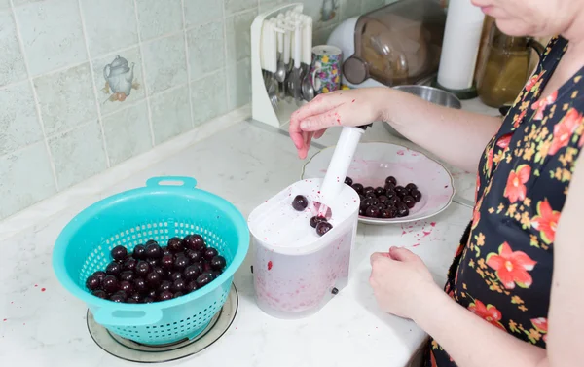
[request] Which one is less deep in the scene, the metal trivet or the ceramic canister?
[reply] The metal trivet
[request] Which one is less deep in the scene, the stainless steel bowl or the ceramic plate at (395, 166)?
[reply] The ceramic plate
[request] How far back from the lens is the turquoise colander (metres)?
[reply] 1.26m
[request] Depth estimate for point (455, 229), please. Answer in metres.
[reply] 1.38m
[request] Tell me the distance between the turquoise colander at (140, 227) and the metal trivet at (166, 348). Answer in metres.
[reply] 0.19m
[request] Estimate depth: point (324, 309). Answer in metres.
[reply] 1.23m
